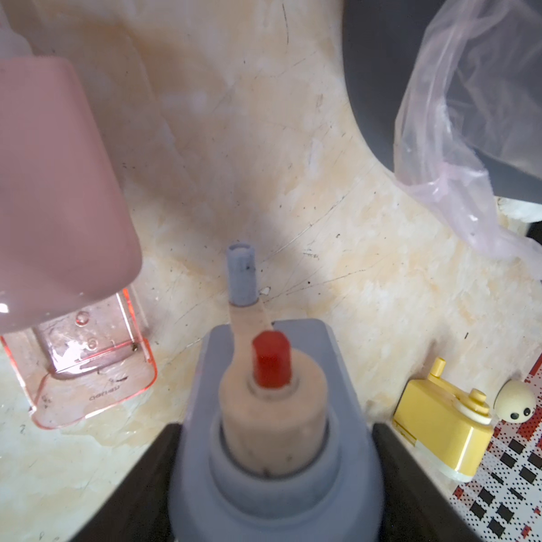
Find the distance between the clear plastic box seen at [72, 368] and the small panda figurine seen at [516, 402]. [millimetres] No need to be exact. 640 mm
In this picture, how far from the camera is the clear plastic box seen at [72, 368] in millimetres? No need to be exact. 171 mm
